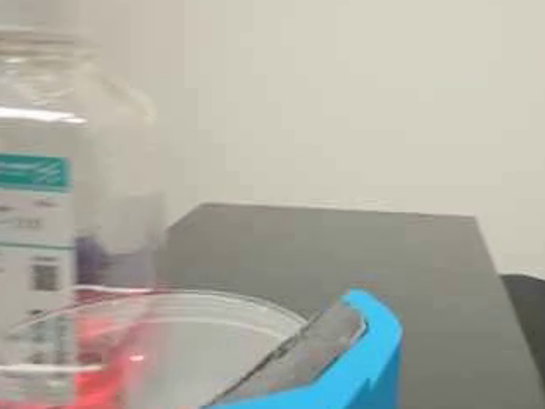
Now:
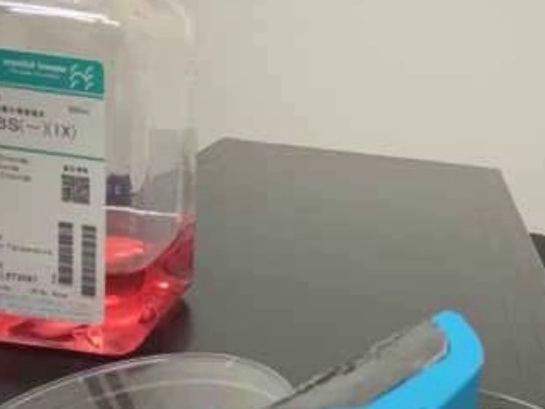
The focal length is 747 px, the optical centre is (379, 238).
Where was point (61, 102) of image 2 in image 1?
[28, 197]
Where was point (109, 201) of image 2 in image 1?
[78, 283]
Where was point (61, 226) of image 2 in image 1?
[32, 314]
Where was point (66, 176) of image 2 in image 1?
[34, 266]
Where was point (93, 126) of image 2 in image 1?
[59, 218]
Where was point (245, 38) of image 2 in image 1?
[227, 101]
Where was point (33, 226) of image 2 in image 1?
[6, 315]
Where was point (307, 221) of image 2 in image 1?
[284, 283]
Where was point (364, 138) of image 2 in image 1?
[348, 191]
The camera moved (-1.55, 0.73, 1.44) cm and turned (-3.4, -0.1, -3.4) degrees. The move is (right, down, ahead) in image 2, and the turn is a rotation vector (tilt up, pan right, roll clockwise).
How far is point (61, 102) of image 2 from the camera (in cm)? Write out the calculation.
Match in image 1: (28, 197)
Lens distortion: small
Without the rotation = (28, 197) rotated by (3.4, 0.1, 3.4) degrees = (32, 132)
Disparity in y = 132 - 102 = 30 px
Pixels from centre = 132 - 238 = -106 px
Depth = (focal length * move down - pixels from centre * move ahead) / disparity = (747 * 0.73 - (-106) * 1.44) / 30 = (545.31 - (-152.64)) / 30 = 697.95 / 30 = 23.3 cm
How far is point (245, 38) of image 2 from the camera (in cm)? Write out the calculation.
Match in image 1: (227, 101)
Lens distortion: small
Without the rotation = (227, 101) rotated by (3.4, 0.1, 3.4) degrees = (236, 46)
Disparity in x = 236 - 245 = -9 px, too small to triangulate
Depth ~ 105.7 cm
